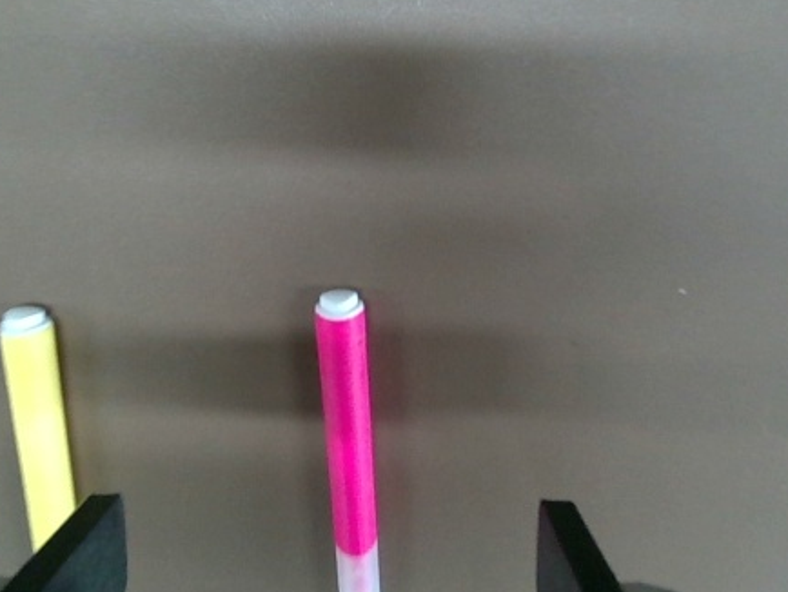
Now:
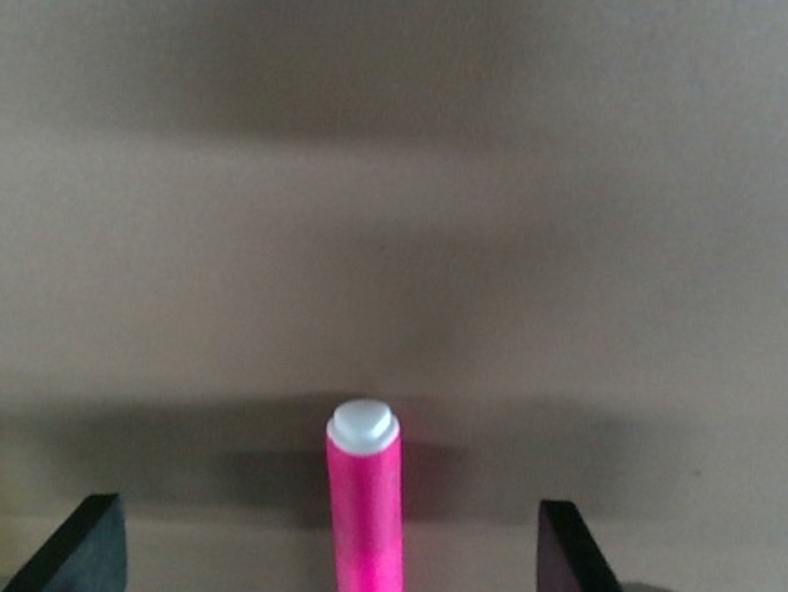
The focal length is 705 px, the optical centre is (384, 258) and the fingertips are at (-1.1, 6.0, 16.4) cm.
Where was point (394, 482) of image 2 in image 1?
[361, 344]
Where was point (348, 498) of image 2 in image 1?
[330, 361]
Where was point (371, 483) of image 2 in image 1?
[345, 347]
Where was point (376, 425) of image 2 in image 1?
[348, 301]
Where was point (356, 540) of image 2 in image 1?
[337, 396]
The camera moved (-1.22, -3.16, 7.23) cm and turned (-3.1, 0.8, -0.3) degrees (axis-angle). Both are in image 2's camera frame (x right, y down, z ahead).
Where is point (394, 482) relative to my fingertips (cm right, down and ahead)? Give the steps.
In image 1: (361, 344)
Lens distortion: small
Corrected for the turn = (361, 344) rotated by (3.1, -0.8, 0.3) degrees = (351, 305)
Parallax in y = 305 - 482 = -177 px
Pixels from centre = 305 - 258 = 47 px
Depth = (focal length * move down - pixels from centre * move ahead) / parallax = (705 * (-3.16) - 47 * 7.23) / (-177) = (-2227.8 - 339.81) / (-177) = -2567.61 / (-177) = 14.5 cm
Right of the camera = (x - centre x) * depth / focal length = (394 - 384) * 14.5 / 705 = 0.2 cm
Down from the camera = (y - centre y) * depth / focal length = (482 - 258) * 14.5 / 705 = 4.6 cm
Offset = (right, down, depth) - fingertips = (0.2, 4.6, 14.5) - (-1.1, 6.0, 16.4) = (1.3, -1.4, -1.9) cm
Is that point where the fingertips would close? maybe
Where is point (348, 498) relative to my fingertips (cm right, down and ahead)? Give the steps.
In image 1: (330, 361)
Lens distortion: small
Corrected for the turn = (330, 361) rotated by (3.1, -0.8, 0.3) degrees = (320, 322)
Parallax in y = 322 - 498 = -176 px
Pixels from centre = 322 - 258 = 64 px
Depth = (focal length * move down - pixels from centre * move ahead) / parallax = (705 * (-3.16) - 64 * 7.23) / (-176) = (-2227.8 - 462.72) / (-176) = -2690.52 / (-176) = 15.3 cm
Right of the camera = (x - centre x) * depth / focal length = (348 - 384) * 15.3 / 705 = -0.8 cm
Down from the camera = (y - centre y) * depth / focal length = (498 - 258) * 15.3 / 705 = 5.2 cm
Offset = (right, down, depth) - fingertips = (-0.8, 5.2, 15.3) - (-1.1, 6.0, 16.4) = (0.3, -0.8, -1.1) cm
Is that point where the fingertips would close? yes
